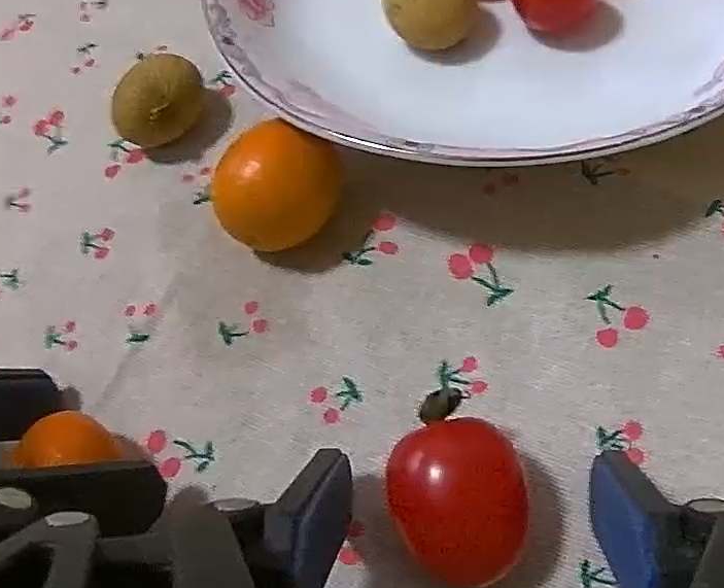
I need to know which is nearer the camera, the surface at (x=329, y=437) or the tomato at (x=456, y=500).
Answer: The tomato at (x=456, y=500).
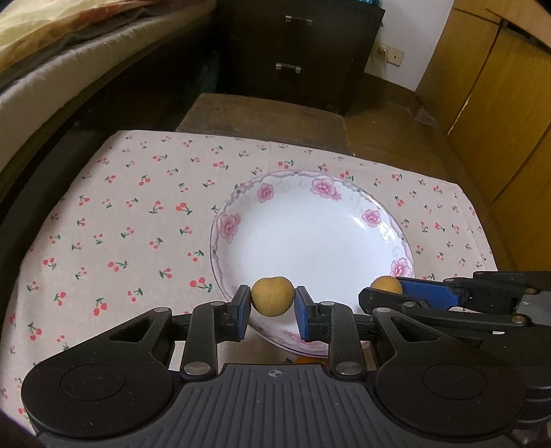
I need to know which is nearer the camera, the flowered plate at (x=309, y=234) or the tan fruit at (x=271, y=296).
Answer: The tan fruit.
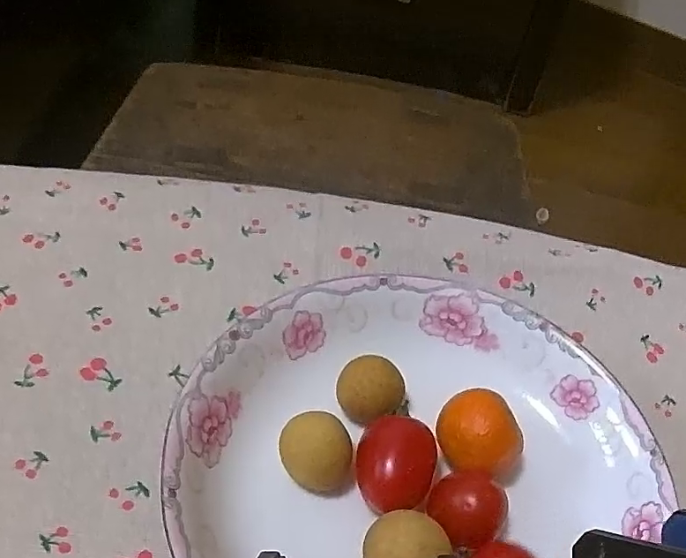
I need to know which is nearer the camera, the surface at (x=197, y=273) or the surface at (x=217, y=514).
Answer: The surface at (x=217, y=514).
